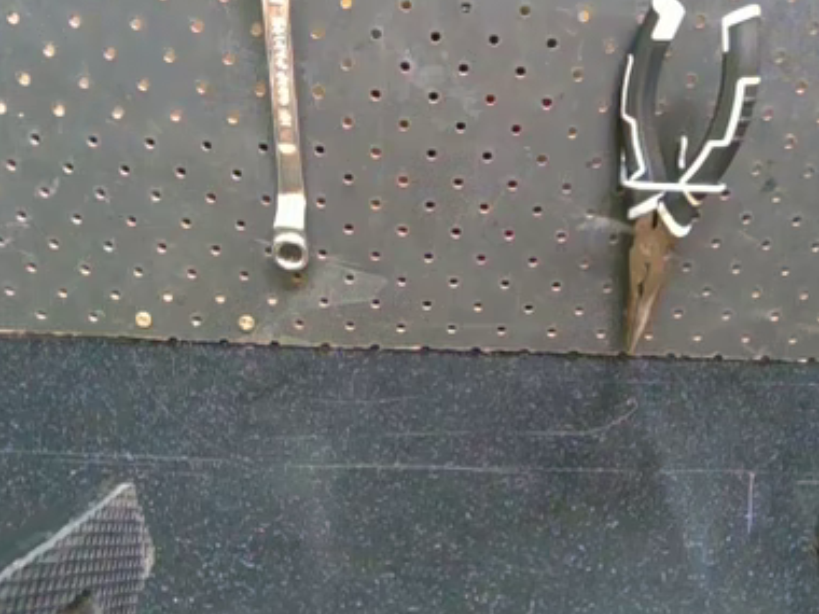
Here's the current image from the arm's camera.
The wrench at pixel (292, 248): nearer than 10 cm to the end effector's fingertips?
no
Are you pointing at the pliers at pixel (679, 156) closely enough that the miss is under 4 cm?
no
Sideways distance, fingertips to the pegboard at pixel (33, 162)? Round it.
My estimate is 22 cm left.
How far in front of the tool tip does the pegboard at pixel (33, 162) sit along the gripper's pointing direction, ignoring sideways offset? Round it.
Around 23 cm to go.
